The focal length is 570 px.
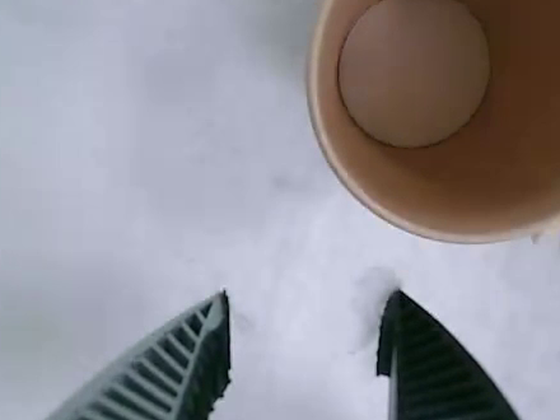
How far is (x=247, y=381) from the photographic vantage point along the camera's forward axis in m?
0.249

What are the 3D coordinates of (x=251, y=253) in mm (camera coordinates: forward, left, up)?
(235, 12, -18)

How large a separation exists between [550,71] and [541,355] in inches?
5.14

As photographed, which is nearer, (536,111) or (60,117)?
(536,111)

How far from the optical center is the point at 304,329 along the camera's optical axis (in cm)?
24.2

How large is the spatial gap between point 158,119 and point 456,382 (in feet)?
0.522

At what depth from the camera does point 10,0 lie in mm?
213

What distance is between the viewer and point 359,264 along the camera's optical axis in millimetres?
234

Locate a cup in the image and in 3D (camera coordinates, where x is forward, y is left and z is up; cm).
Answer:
(488, 63), at (20.8, -7.5, 5.3)

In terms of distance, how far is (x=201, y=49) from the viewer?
21.4 centimetres

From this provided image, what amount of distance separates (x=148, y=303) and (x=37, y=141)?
0.261 feet

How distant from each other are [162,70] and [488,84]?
4.72 inches

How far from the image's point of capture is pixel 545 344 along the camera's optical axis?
9.39 inches

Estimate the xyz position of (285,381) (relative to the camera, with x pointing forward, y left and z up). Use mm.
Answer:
(248, -2, -74)

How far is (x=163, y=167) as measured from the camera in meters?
0.227

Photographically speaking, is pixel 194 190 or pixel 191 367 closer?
pixel 191 367

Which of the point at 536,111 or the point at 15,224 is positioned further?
the point at 15,224

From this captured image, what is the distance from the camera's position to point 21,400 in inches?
10.09
